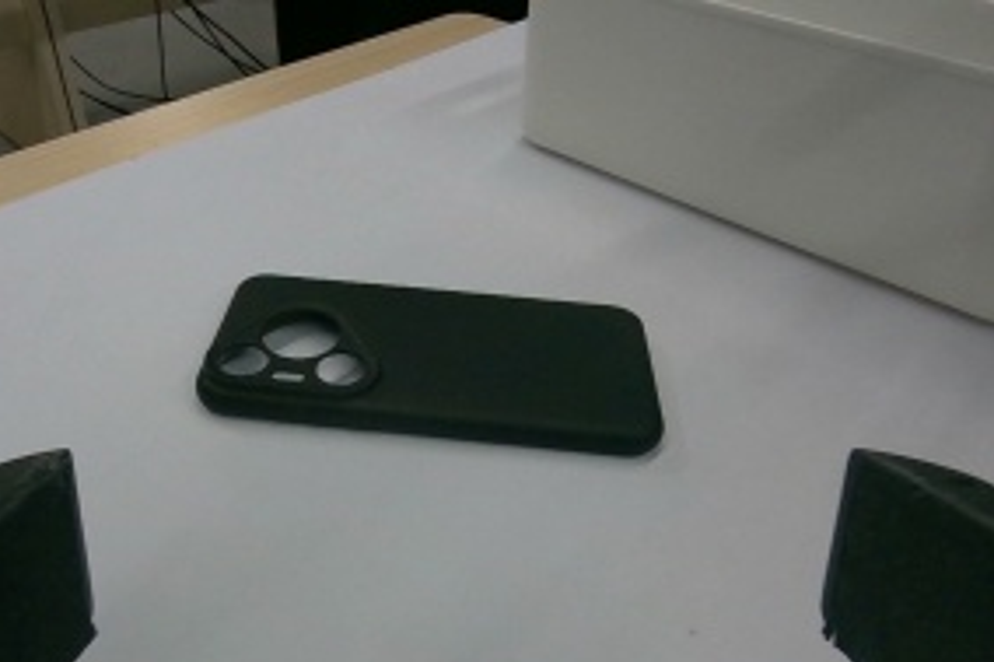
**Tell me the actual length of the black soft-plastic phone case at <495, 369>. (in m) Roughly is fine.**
~0.16 metres

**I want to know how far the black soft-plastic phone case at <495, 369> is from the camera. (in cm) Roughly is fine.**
~28 centimetres

